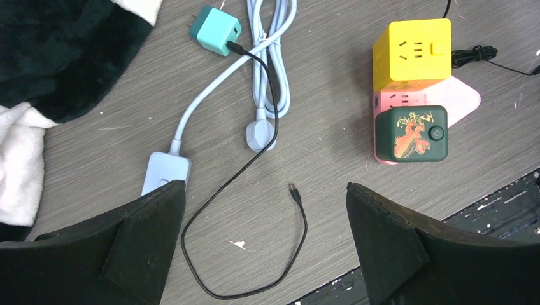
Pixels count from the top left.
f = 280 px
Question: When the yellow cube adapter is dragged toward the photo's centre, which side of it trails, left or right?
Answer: Right.

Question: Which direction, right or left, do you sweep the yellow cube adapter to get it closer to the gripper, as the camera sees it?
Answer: Left.

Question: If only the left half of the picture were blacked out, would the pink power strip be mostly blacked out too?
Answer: No.

